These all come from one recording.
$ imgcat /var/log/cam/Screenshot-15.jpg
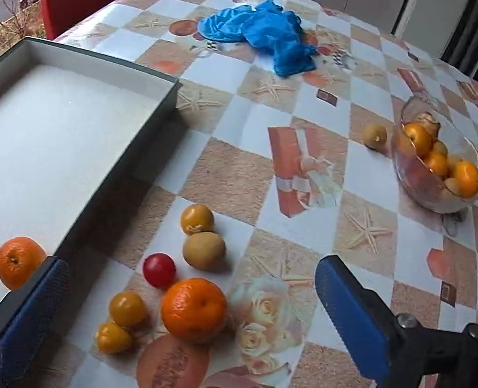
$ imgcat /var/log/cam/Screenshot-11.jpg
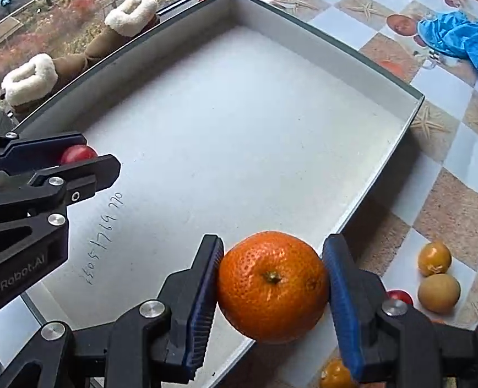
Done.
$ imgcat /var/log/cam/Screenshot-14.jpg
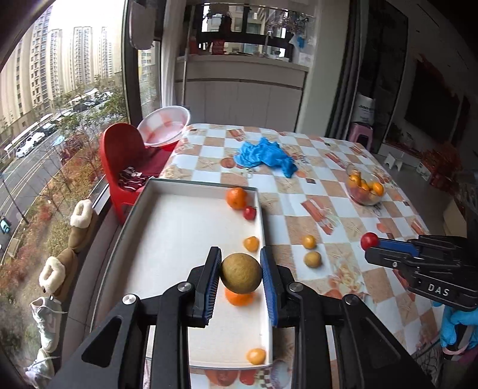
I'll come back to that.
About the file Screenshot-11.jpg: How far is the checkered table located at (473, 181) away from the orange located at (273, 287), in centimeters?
Just about 22.6 centimeters.

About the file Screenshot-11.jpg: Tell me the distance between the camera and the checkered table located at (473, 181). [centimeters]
Around 22.8 centimeters.

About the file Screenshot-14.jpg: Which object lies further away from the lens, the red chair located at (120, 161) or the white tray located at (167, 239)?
the red chair

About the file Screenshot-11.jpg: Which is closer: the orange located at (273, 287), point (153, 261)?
That would be the orange located at (273, 287).

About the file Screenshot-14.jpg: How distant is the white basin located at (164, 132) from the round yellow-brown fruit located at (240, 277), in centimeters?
I'd say 132.7 centimeters.

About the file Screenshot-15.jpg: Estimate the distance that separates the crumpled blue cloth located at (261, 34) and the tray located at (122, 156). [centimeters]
approx 24.0 centimeters

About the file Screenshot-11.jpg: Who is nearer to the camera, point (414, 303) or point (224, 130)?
Point (414, 303) is the nearer one.

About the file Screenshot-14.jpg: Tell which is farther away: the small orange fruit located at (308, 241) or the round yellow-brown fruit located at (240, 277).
Probably the small orange fruit.

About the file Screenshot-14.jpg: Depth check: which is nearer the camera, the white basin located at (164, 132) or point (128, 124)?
Looks like point (128, 124).

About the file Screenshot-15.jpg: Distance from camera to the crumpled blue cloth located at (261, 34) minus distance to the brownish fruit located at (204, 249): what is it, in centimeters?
14.5 centimeters behind.

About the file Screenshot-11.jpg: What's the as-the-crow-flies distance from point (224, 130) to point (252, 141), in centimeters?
Around 2.2 centimeters.

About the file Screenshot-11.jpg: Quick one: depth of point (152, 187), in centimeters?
It's 22.2 centimeters away.

